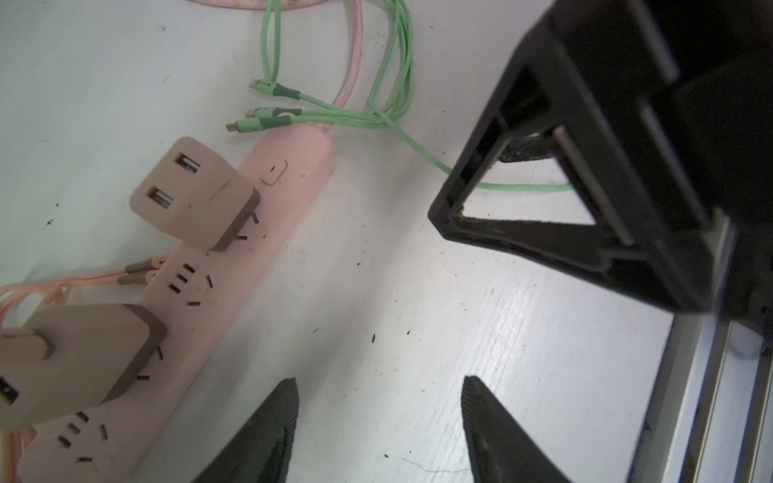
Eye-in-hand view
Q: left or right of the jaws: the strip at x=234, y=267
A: Left
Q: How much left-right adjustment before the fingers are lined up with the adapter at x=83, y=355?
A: Left 123 mm
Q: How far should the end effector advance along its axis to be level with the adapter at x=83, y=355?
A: 17 mm
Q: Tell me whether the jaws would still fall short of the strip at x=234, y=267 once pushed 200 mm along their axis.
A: Nope
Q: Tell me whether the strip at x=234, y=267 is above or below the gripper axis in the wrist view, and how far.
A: Up 2 mm
